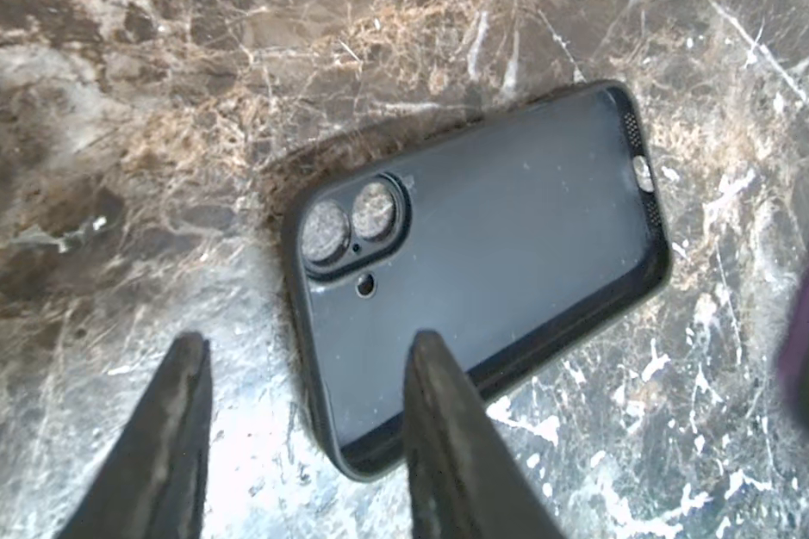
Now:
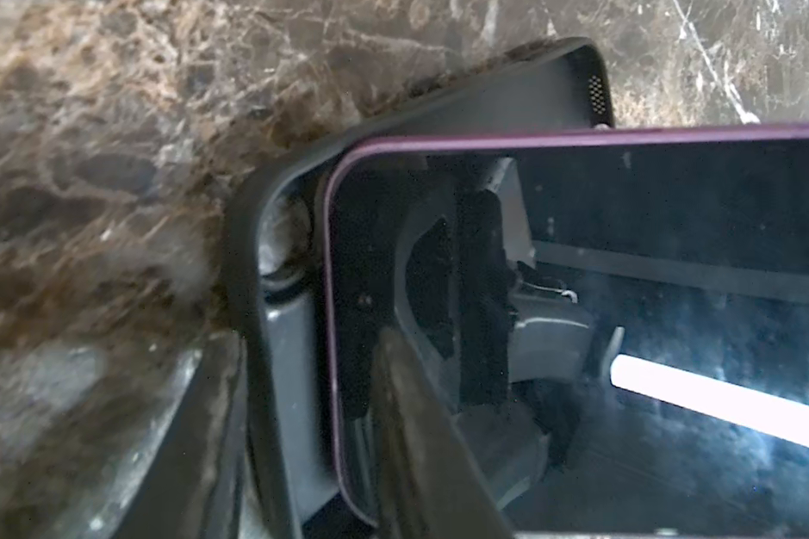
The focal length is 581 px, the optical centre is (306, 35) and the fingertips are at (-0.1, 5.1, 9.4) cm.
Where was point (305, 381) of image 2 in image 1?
[344, 338]
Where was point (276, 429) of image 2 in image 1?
[319, 375]
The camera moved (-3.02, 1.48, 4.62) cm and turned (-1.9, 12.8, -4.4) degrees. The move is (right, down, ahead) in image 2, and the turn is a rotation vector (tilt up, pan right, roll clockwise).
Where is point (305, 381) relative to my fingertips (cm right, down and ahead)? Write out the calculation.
Match in image 1: (344, 338)
Lens distortion: small
With the camera's turn undone = (344, 338) rotated by (1.9, -12.8, 4.4) degrees = (191, 315)
Parallax in x = 191 − 305 = -114 px
Pixels from centre = 191 − 306 = -115 px
Depth = (focal length × move right − pixels from centre × move ahead) / parallax = (581 × (-3.02) − (-115) × 4.62) / (-114) = (-1754.62 − (-531.3)) / (-114) = -1223.32 / (-114) = 10.7 cm
Right of the camera ≈ 0.0 cm
Down from the camera ≈ 6.0 cm
Offset = (right, down, depth) − fingertips = (0.0, 6.0, 10.7) − (-0.1, 5.1, 9.4) = (0.1, 0.9, 1.3) cm
Is that point where the fingertips would close? maybe
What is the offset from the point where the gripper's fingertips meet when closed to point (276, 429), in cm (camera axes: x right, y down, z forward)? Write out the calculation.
Match in image 1: (319, 375)
Lens distortion: small
With the camera's turn undone = (319, 375) rotated by (1.9, -12.8, 4.4) degrees = (163, 353)
Parallax in x = 163 − 276 = -113 px
Pixels from centre = 163 − 306 = -143 px
Depth = (focal length × move right − pixels from centre × move ahead) / parallax = (581 × (-3.02) − (-143) × 4.62) / (-113) = (-1754.62 − (-660.66)) / (-113) = -1093.96 / (-113) = 9.7 cm
Right of the camera ≈ -0.5 cm
Down from the camera ≈ 6.1 cm
Offset = (right, down, depth) − fingertips = (-0.5, 6.1, 9.7) − (-0.1, 5.1, 9.4) = (-0.4, 1.0, 0.3) cm
Is that point where the fingertips would close? maybe
